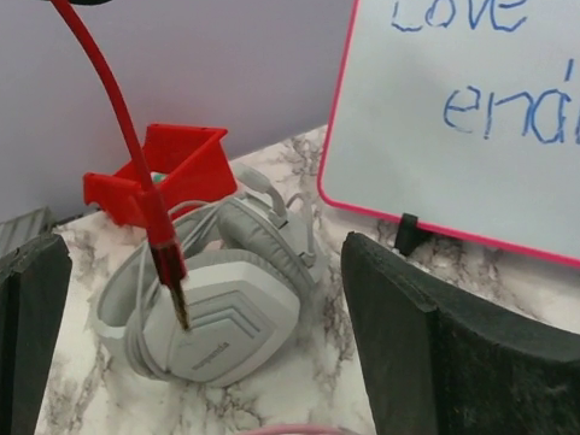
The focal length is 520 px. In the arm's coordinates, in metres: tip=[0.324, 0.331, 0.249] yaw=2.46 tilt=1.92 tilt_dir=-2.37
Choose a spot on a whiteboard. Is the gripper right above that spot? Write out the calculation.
Whiteboard: at (528, 125)
Where the gripper would land: below the image
Error right in the image ≈ 0.203 m
Error up in the image ≈ 0.231 m
Image right, in the arm's axes = (cos(yaw), sin(yaw)) = (cos(2.46), sin(2.46)) = (-0.777, 0.630)
Image up, in the arm's axes = (-sin(yaw), cos(yaw)) = (-0.630, -0.777)
Move = error right × image right + error up × image up = 0.203 × (-0.777, 0.630) + 0.231 × (-0.630, -0.777) = (-0.303, -0.052) m
Goal = tip + move = (0.324, 0.331) + (-0.303, -0.052) = (0.021, 0.279) m
Distance to move = √((-0.303)² + (-0.052)²) = 0.307 m
Lined up (within 0.02 m)? 0.307 ≥ 0.02, so no
